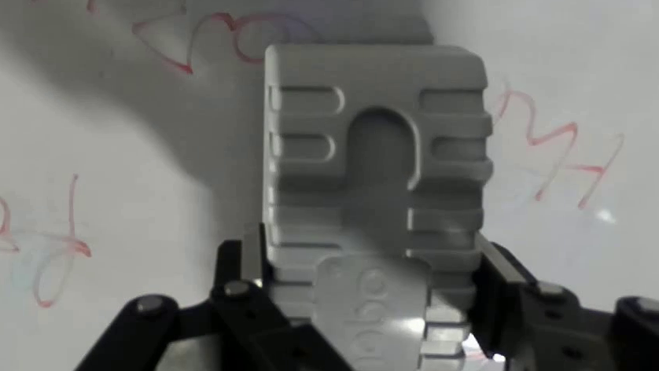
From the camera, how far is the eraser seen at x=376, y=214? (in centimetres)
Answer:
approx. 14.5 centimetres
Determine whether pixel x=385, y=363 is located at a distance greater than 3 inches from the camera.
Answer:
yep
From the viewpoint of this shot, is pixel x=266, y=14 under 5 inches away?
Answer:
nope
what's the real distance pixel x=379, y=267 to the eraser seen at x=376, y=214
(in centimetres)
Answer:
approx. 1.4 centimetres
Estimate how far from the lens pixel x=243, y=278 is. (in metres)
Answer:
approx. 0.129 metres
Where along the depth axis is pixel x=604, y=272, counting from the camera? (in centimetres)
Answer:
approx. 22.9 centimetres
